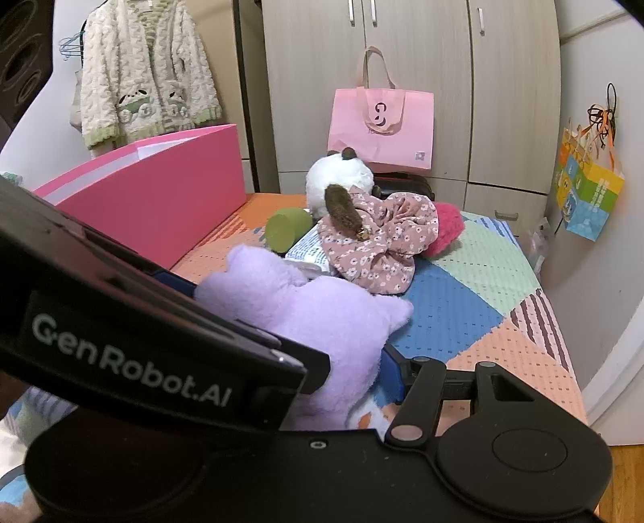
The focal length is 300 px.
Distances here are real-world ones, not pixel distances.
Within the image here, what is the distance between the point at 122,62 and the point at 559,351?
4.023ft

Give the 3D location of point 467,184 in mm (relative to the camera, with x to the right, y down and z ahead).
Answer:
(528, -334, 929)

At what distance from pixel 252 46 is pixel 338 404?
1.371 meters

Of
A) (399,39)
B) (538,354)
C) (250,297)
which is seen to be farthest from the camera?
(399,39)

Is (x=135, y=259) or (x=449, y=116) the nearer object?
(x=135, y=259)

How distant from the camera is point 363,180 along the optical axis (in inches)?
10.55

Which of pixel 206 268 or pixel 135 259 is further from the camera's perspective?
pixel 206 268

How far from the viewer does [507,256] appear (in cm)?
26.0

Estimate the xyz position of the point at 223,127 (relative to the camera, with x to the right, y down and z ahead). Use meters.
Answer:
(-0.121, -0.196, 0.341)

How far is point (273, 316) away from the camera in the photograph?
122 millimetres

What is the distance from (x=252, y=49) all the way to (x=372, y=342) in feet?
4.387

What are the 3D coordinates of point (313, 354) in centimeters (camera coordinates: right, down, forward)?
(-0.1, 2.8, 10.8)

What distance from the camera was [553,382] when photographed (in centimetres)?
13.9

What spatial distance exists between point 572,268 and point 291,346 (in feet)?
3.202

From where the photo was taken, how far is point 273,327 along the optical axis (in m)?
0.121

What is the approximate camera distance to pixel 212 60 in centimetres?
94.3

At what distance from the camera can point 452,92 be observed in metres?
0.764

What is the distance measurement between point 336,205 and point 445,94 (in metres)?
0.866

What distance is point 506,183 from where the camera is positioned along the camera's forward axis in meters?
0.877

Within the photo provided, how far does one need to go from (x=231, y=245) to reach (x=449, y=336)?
0.733ft

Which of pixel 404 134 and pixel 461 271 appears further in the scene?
pixel 404 134

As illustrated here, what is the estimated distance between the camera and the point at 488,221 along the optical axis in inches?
13.04

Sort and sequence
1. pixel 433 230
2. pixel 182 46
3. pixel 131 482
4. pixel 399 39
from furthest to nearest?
pixel 182 46 → pixel 399 39 → pixel 433 230 → pixel 131 482
